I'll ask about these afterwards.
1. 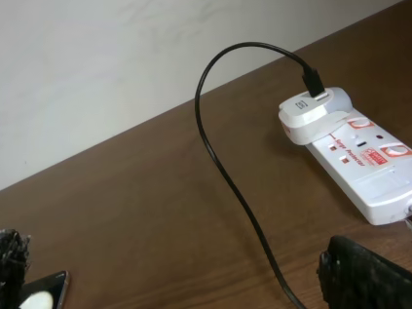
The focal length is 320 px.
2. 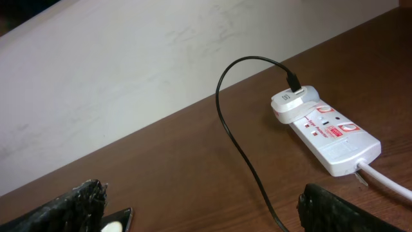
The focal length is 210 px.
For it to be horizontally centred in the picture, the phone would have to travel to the right.
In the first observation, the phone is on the left.
